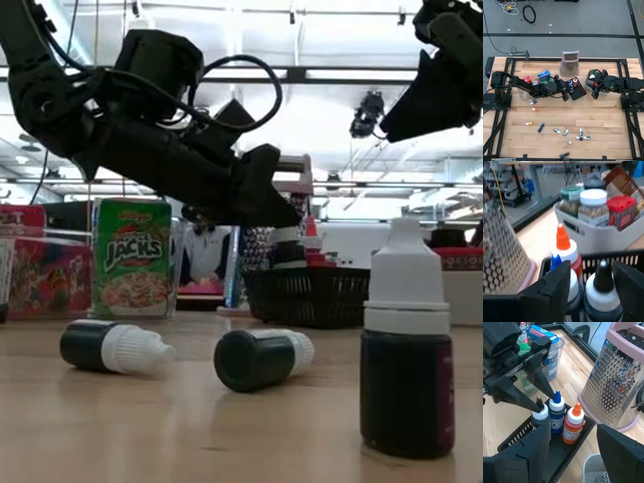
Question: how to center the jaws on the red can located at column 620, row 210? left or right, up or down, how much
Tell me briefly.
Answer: Translate 0.061 m to the right and 0.023 m up.

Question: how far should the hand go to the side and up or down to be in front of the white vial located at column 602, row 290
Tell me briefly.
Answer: It needs 0.008 m to the right and 0.019 m down.

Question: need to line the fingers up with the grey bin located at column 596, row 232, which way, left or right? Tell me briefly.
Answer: My answer: right.

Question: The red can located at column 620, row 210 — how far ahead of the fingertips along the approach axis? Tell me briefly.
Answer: About 0.158 m along the axis.

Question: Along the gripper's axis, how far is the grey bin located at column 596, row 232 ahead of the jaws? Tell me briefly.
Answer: 0.114 m forward.

